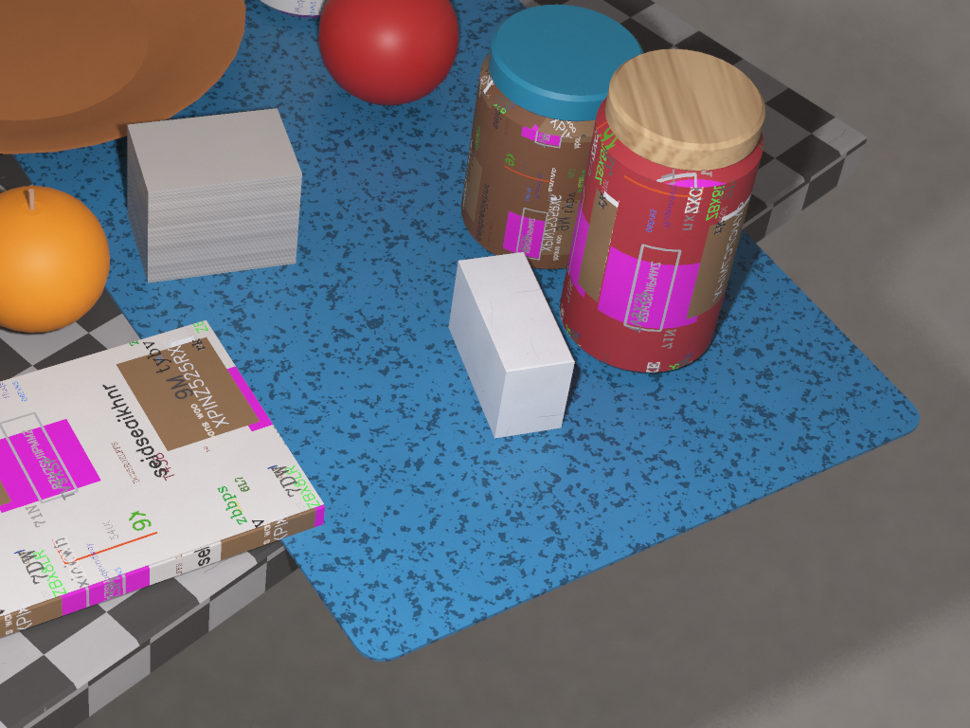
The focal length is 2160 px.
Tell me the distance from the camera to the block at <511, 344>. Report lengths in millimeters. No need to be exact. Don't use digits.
nine hundred forty-seven millimetres
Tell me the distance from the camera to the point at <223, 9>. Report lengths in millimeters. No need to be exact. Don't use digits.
one thousand one hundred twenty-nine millimetres
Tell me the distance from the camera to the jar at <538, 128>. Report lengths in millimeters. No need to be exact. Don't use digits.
nine hundred eighty-two millimetres
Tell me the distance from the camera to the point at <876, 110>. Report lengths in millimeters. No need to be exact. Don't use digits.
two thousand four hundred thirty-nine millimetres
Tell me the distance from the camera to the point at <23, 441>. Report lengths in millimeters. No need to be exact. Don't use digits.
nine hundred eighteen millimetres
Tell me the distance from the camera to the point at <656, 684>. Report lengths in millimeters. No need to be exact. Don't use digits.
one thousand eight hundred forty-four millimetres
